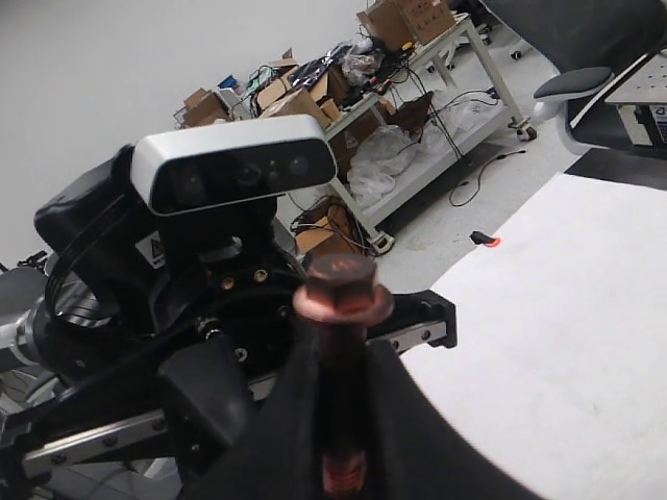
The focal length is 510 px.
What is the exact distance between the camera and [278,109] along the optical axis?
2140 mm

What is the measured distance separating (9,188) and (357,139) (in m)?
2.212

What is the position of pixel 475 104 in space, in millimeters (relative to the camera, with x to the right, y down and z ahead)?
(707, -623, 2589)

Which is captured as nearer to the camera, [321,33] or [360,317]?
[360,317]

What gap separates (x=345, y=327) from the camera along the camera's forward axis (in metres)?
0.097

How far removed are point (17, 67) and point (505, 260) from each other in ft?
10.962

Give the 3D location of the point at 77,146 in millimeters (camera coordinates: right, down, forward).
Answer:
(-1661, -526, 3316)

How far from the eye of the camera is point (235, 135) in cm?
19.4

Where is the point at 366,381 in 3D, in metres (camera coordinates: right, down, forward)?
(0.006, 0.031, 0.103)

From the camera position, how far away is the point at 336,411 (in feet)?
0.337

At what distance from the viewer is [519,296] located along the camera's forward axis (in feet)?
2.201

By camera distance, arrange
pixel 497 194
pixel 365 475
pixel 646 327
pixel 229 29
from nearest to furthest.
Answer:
pixel 365 475 < pixel 646 327 < pixel 497 194 < pixel 229 29

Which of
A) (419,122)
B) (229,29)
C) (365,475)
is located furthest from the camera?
(229,29)

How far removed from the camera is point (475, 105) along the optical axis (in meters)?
2.588

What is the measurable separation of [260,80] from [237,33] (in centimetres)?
74.8

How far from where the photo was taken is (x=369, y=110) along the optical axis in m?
2.812

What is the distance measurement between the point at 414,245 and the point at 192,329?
2.228m

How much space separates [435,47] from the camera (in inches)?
93.13

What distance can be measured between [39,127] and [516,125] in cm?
282.5

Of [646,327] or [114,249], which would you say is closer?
[114,249]

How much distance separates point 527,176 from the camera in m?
2.254

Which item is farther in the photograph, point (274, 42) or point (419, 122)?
point (274, 42)

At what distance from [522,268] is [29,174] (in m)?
3.377
